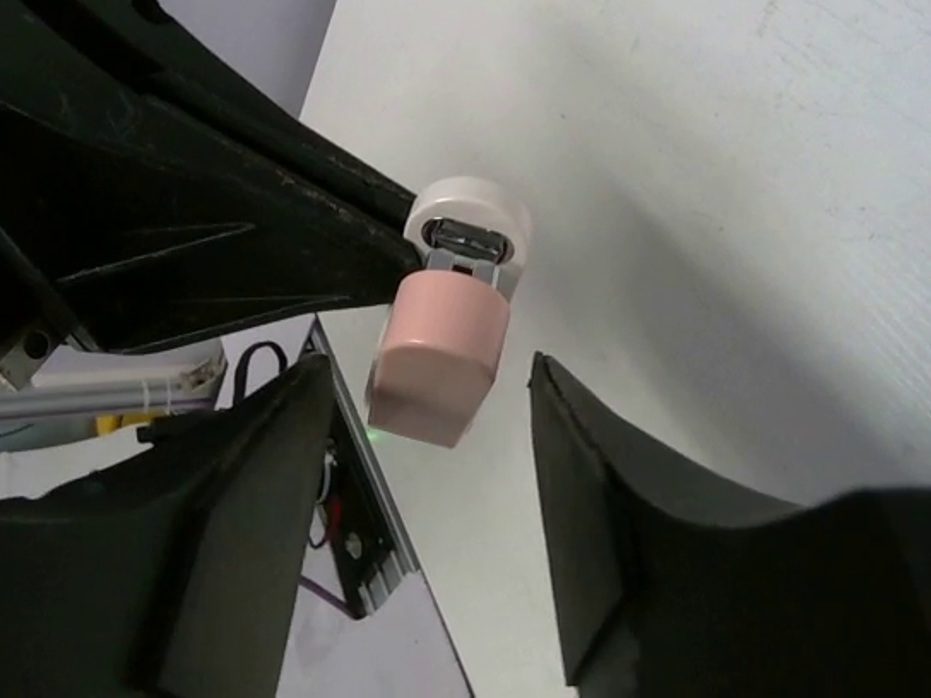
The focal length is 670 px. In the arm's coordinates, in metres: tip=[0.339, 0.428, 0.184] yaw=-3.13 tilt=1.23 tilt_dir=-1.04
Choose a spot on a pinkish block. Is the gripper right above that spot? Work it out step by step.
Pinkish block: at (438, 356)
Going straight down, the gripper lands at: (806, 364)
Gap right in the image ≈ 0.027 m (measured in the arm's xy plane; from this camera angle, the point appears left of the landing spot)
Gap up in the image ≈ 0.005 m
Image right, in the arm's axes = (cos(yaw), sin(yaw)) = (cos(-3.13), sin(-3.13)) = (-1.000, -0.012)
Image up, in the arm's axes = (-sin(yaw), cos(yaw)) = (0.012, -1.000)
Move = gap right · image right + gap up · image up = 0.027 · (-1.000, -0.012) + 0.005 · (0.012, -1.000) = (-0.027, -0.005) m
New position = tip + move = (0.339, 0.428) + (-0.027, -0.005) = (0.312, 0.423) m
Distance to move = √((-0.027)² + (-0.005)²) = 0.027 m
Lined up (within 0.02 m)? 0.027 ≥ 0.02, so no
